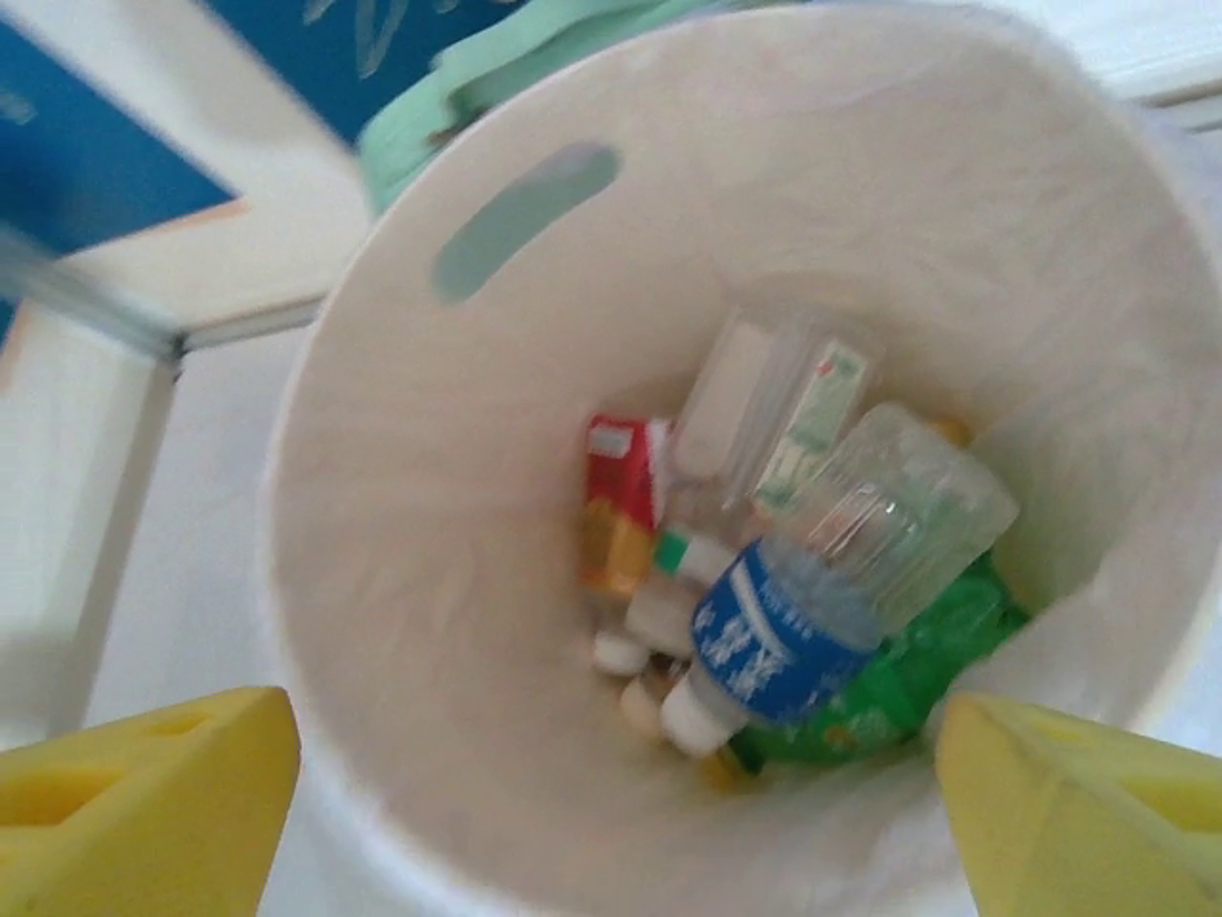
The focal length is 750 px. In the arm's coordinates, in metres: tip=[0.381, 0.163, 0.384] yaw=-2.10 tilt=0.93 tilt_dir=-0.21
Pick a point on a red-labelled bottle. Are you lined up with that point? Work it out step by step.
Red-labelled bottle: at (623, 495)
Going straight down, the gripper lands at: (847, 756)
Gap right in the image ≈ -0.092 m
Gap up in the image ≈ 0.119 m
Image right, in the arm's axes = (cos(yaw), sin(yaw)) = (cos(-2.10), sin(-2.10)) = (-0.505, -0.863)
Image up, in the arm's axes = (-sin(yaw), cos(yaw)) = (0.863, -0.505)
Move = gap right · image right + gap up · image up = -0.092 · (-0.505, -0.863) + 0.119 · (0.863, -0.505) = (0.149, 0.019) m
Goal = tip + move = (0.381, 0.163) + (0.149, 0.019) = (0.530, 0.182) m
Distance to move = √(0.149² + 0.019²) = 0.150 m
Lined up (within 0.02 m)? 0.150 ≥ 0.02, so no
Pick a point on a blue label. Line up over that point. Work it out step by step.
Blue label: at (768, 642)
Going straight down, the gripper lands at: (847, 756)
Gap right in the image ≈ -0.020 m
Gap up in the image ≈ 0.039 m
Image right, in the arm's axes = (cos(yaw), sin(yaw)) = (cos(-2.10), sin(-2.10)) = (-0.505, -0.863)
Image up, in the arm's axes = (-sin(yaw), cos(yaw)) = (0.863, -0.505)
Move = gap right · image right + gap up · image up = -0.020 · (-0.505, -0.863) + 0.039 · (0.863, -0.505) = (0.044, -0.002) m
Goal = tip + move = (0.381, 0.163) + (0.044, -0.002) = (0.425, 0.161) m
Distance to move = √(0.044² + (-0.002)²) = 0.044 m
Lined up to begin with (within 0.02 m)? 0.044 ≥ 0.02, so no
